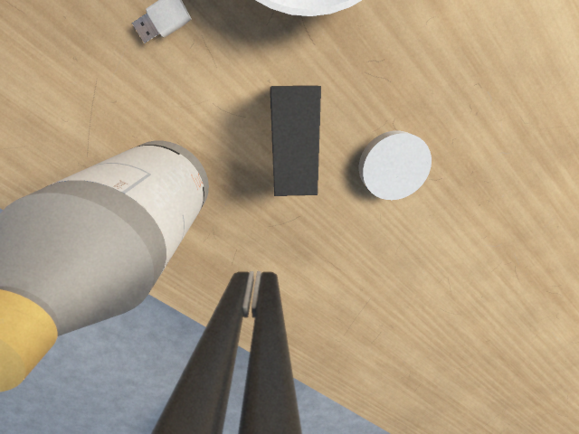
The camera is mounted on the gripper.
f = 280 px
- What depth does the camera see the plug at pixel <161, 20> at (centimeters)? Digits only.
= 16.7
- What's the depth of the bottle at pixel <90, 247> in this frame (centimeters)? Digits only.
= 10.3
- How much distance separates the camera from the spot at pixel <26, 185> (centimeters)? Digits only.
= 21.6
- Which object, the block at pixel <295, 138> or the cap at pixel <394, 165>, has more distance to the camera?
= cap
